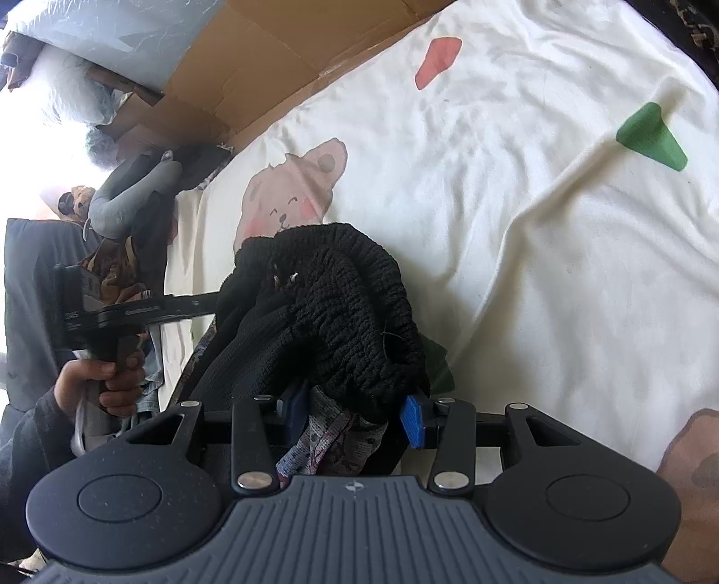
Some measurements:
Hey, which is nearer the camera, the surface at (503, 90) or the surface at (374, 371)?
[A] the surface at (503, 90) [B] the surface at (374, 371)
B
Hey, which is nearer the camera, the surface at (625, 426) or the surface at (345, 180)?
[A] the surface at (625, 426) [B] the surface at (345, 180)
A
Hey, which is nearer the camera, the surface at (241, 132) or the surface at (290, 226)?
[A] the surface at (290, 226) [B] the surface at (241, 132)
A
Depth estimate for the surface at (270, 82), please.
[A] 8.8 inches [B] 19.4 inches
B
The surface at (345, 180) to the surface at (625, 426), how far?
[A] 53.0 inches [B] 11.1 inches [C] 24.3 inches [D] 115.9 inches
B
